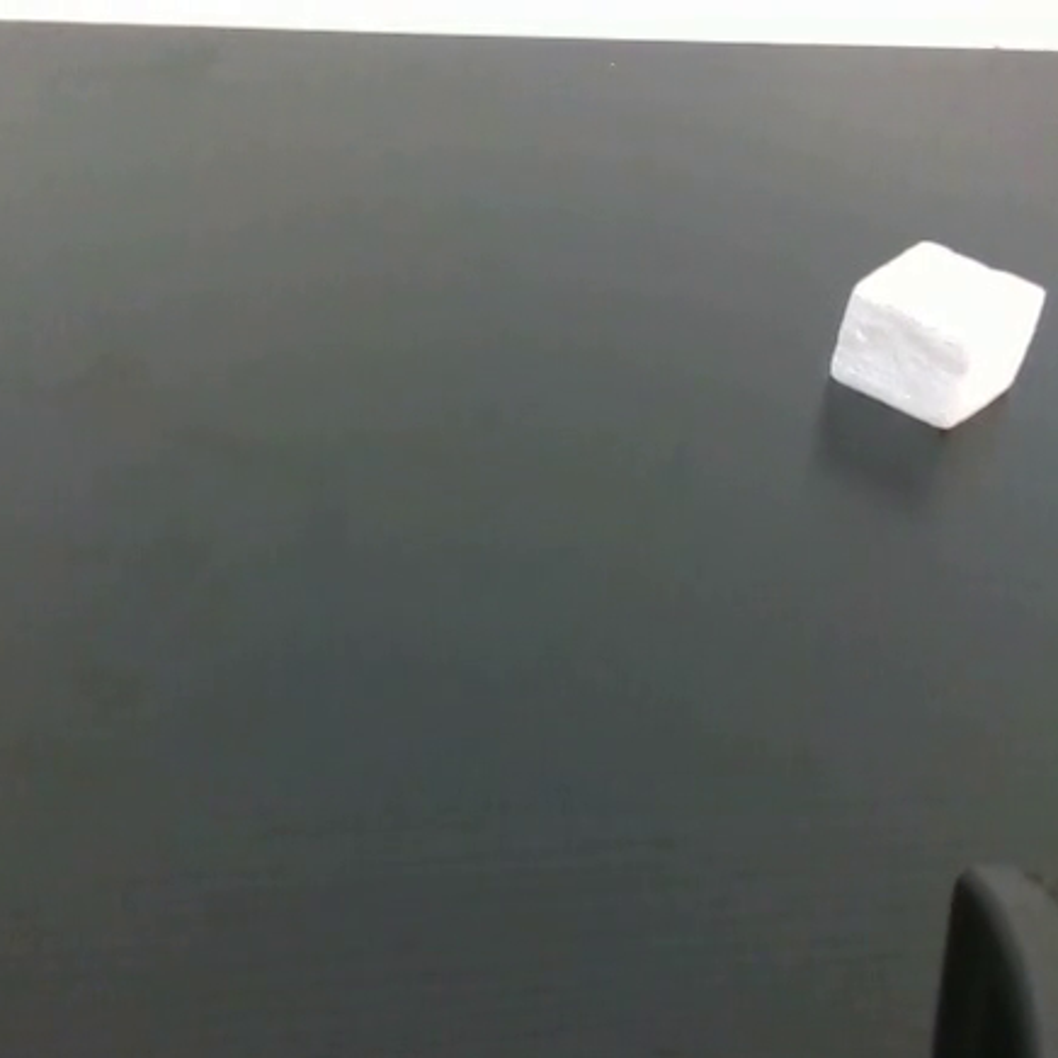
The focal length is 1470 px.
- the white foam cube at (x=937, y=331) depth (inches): 14.2
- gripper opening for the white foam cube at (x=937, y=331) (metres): 0.048
